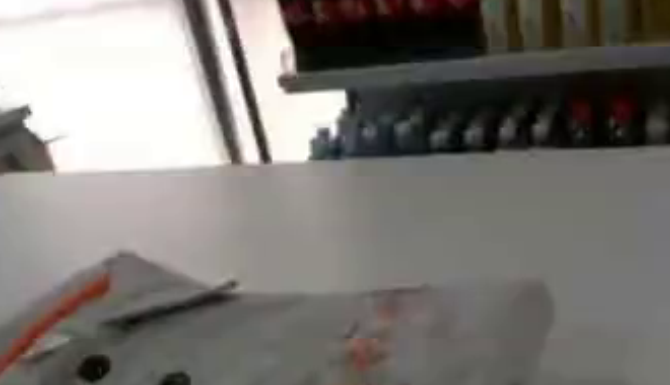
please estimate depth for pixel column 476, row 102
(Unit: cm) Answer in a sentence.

The camera is separated from pixel column 476, row 102 by 154.1 centimetres.

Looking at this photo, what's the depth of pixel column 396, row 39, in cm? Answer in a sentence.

Looking through the camera, pixel column 396, row 39 is about 139.2 centimetres away.

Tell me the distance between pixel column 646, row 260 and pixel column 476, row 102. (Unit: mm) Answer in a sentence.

Between pixel column 646, row 260 and pixel column 476, row 102, the distance is 1233 millimetres.

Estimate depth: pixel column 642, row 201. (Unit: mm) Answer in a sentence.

In camera coordinates, pixel column 642, row 201 has a depth of 408 millimetres.

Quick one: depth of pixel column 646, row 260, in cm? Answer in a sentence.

The z-distance from the camera to pixel column 646, row 260 is 34.2 centimetres.

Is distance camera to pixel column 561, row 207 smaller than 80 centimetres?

yes

